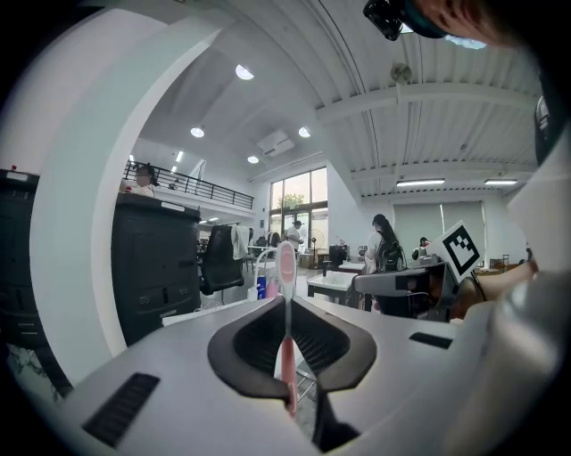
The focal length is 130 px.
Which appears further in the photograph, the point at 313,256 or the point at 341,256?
the point at 313,256

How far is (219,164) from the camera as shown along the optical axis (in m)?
5.817

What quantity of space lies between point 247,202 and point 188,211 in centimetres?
678.5

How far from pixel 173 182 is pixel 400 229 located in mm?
8917

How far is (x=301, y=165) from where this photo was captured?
5912mm

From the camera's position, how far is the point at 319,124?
1489 mm

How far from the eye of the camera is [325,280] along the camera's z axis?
53.68 inches

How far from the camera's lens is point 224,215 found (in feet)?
20.187

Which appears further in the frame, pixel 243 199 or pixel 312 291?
pixel 243 199

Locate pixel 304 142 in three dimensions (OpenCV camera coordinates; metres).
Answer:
(0.808, -3.709, 5.120)

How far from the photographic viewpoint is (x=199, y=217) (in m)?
0.732

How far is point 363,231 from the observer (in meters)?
4.241

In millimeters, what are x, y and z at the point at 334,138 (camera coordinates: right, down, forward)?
(785, -1473, 1876)

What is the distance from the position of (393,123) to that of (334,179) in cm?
370.8

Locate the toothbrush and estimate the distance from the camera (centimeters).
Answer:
[285, 268], 10.7 centimeters

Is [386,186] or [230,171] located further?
[230,171]

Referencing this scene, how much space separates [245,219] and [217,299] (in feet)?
18.638

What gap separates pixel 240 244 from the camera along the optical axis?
1.125 meters
